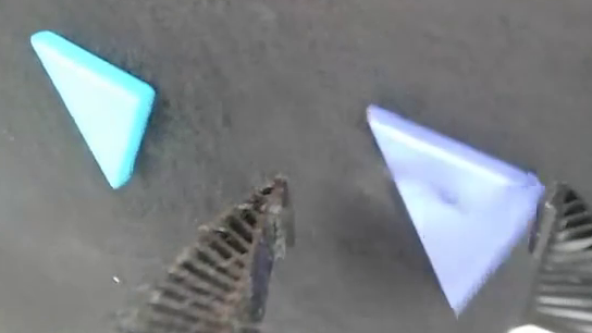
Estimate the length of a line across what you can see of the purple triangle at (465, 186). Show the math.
Real size ~ 3.2 cm
Opposite edges: (408, 212), (513, 166)
Apparent size = sqrt((513 - 408)**2 + (212 - 166)**2) = 115 px
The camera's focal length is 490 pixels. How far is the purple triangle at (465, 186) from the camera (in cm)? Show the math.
Depth = focal length * real size / apparent size = 490 * 3.2 / 115 = 13.6 cm
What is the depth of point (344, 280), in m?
0.167
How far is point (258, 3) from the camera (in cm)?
12.5
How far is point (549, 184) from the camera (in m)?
0.131
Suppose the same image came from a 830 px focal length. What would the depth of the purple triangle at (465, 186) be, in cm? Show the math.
Depth = focal length * real size / apparent size = 830 * 3.2 / 115 = 23.1 cm
